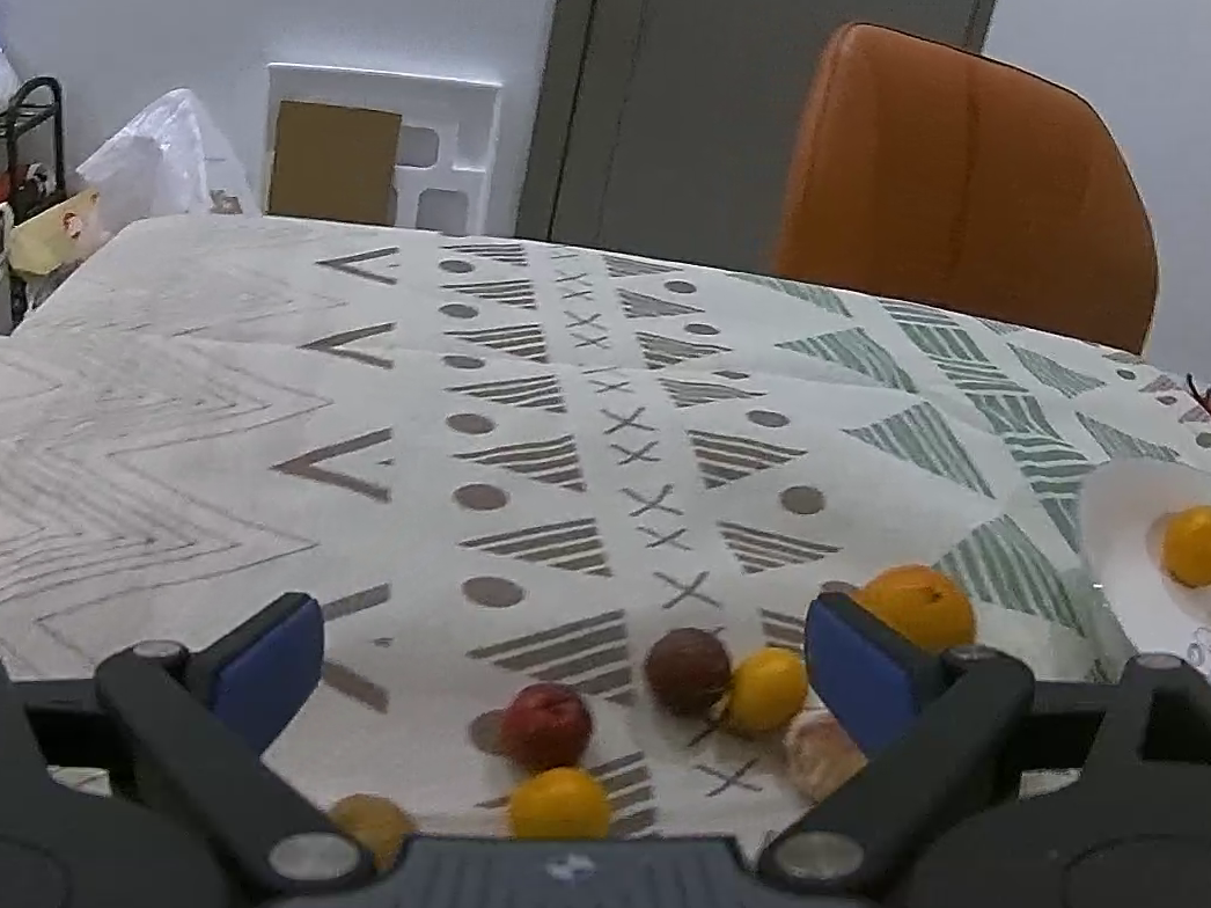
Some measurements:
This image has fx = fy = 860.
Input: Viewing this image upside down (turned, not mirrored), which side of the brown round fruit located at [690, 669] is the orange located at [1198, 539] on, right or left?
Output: left
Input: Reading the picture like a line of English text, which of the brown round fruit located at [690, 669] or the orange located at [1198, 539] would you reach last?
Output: the orange
